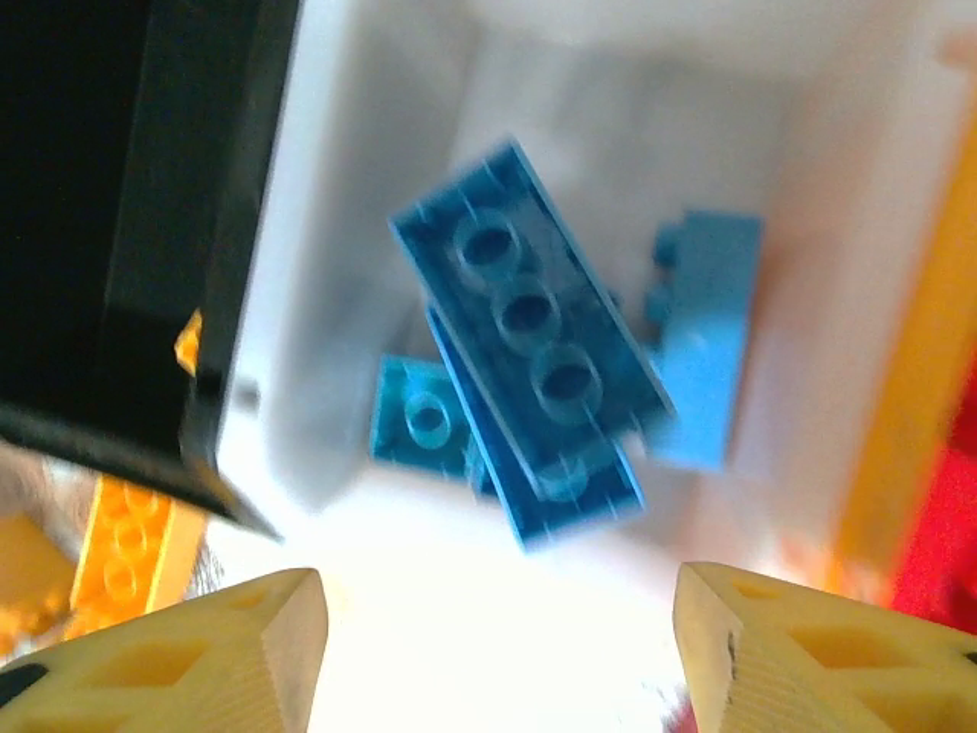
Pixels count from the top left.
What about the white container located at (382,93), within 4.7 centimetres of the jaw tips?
No.

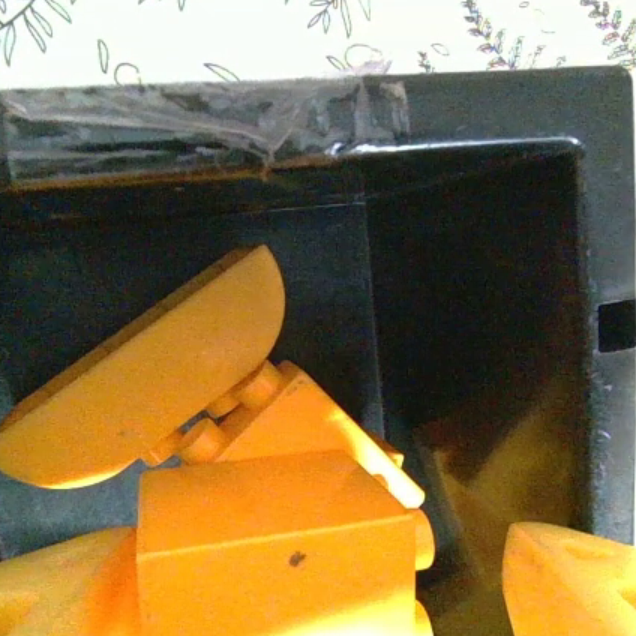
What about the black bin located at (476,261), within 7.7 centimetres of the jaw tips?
Yes.

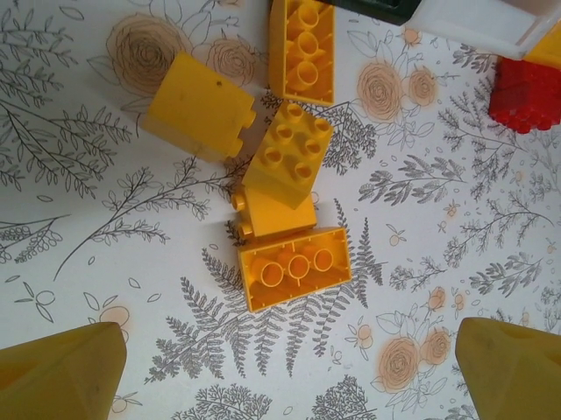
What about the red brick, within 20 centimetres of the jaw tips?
No.

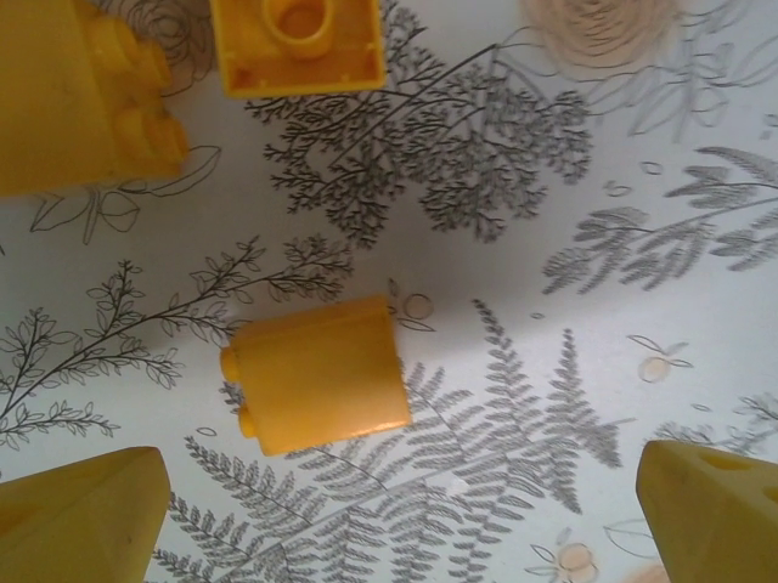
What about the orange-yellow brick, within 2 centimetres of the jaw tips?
No.

